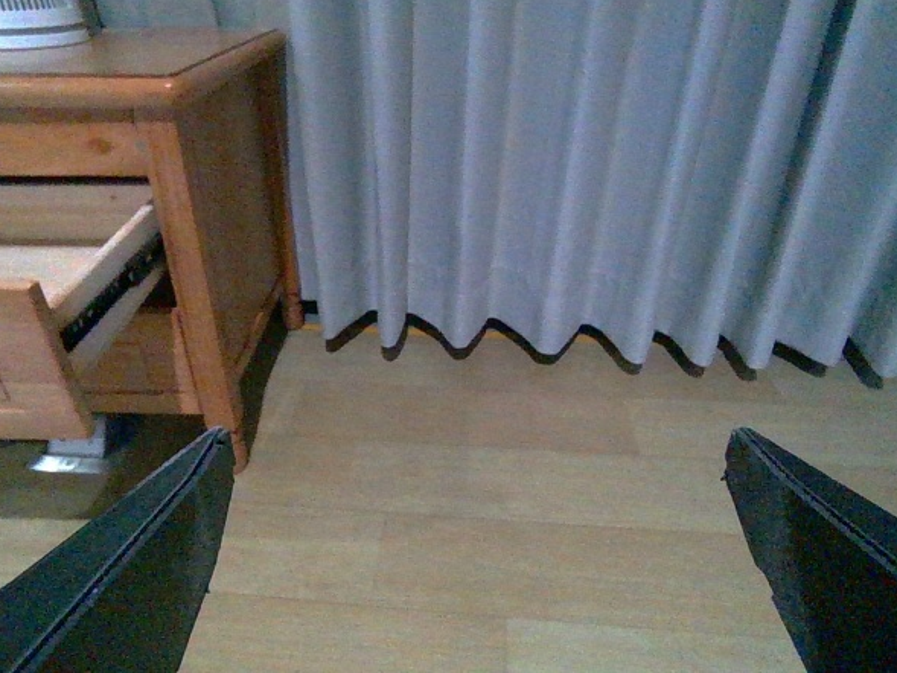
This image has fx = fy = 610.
fingertips → the drawer at (x=32, y=311): 16.1 inches.
